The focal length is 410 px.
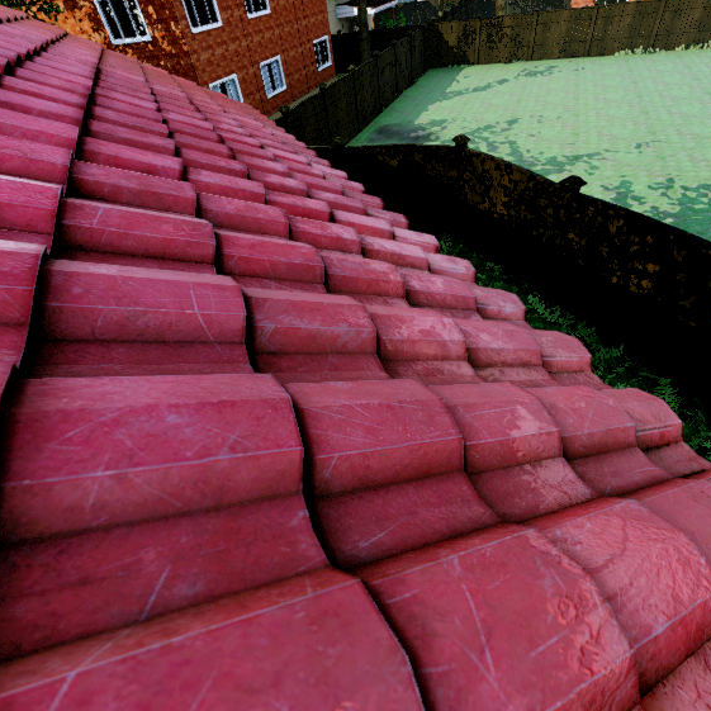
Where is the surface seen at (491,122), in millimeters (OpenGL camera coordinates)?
(6013, 10268, -18115)

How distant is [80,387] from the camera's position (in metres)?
0.81

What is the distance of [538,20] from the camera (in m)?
24.9

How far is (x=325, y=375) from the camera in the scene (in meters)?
1.30

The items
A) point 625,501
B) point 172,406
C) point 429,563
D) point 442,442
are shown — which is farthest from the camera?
point 625,501

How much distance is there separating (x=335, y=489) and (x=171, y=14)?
19.9 metres

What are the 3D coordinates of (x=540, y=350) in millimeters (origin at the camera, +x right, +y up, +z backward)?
(948, 22, -2059)

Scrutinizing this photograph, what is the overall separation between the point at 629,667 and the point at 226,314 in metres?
1.23

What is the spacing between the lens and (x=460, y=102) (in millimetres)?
21174

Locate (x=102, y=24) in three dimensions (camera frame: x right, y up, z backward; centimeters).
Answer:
(-975, 1272, -1619)

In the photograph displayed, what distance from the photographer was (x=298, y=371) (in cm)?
128

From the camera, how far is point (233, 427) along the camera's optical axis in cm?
83

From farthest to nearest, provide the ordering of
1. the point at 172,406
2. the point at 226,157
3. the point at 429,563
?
1. the point at 226,157
2. the point at 172,406
3. the point at 429,563

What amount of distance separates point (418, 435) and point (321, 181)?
11.0 ft

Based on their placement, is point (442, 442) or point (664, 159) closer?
point (442, 442)

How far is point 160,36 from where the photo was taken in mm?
15669

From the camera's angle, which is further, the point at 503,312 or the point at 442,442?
the point at 503,312

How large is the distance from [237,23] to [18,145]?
21095mm

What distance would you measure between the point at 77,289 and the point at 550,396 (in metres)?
1.64

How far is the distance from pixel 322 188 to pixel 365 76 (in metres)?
19.1

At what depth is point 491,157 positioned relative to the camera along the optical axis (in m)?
8.57

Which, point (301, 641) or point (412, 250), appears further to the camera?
point (412, 250)

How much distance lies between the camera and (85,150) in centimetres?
216
